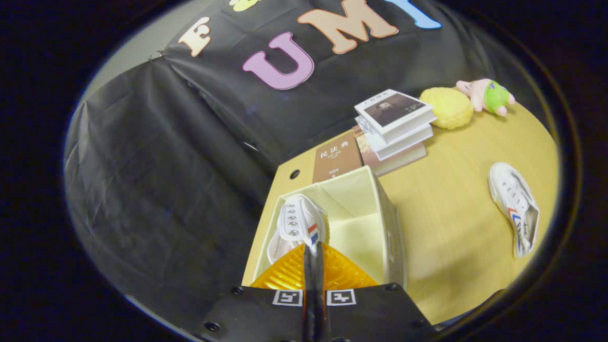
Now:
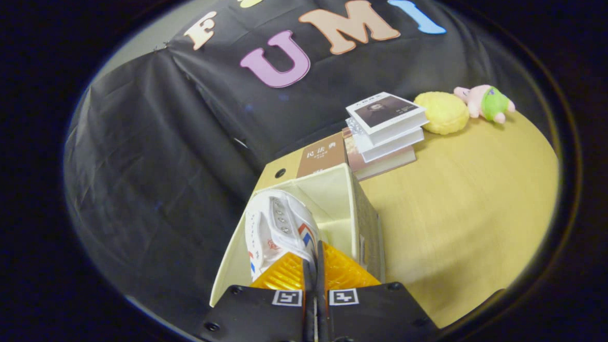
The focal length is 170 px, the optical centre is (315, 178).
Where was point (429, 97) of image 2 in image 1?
[434, 93]
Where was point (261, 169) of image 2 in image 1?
[273, 170]
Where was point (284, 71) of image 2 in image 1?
[288, 72]
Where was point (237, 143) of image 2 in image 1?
[247, 147]
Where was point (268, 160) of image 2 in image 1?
[280, 161]
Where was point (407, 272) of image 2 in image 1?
[426, 261]
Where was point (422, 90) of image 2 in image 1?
[425, 85]
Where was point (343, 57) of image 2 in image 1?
[346, 56]
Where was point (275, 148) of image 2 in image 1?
[285, 149]
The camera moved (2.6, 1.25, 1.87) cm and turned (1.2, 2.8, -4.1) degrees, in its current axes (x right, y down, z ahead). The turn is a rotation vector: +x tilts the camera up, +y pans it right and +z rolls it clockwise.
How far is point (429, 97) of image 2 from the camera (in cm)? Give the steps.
Same point in image 1: (434, 93)
Lens distortion: too large to triangulate
Estimated depth ≈ 35.5 cm
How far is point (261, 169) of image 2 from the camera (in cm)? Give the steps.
Same point in image 1: (273, 170)
Lens distortion: small
Corrected for the turn = (273, 170) rotated by (-1.2, -2.8, 4.1) degrees = (265, 170)
Disparity in x = 265 - 261 = 4 px, too small to triangulate
Estimated depth ≈ 102.1 cm
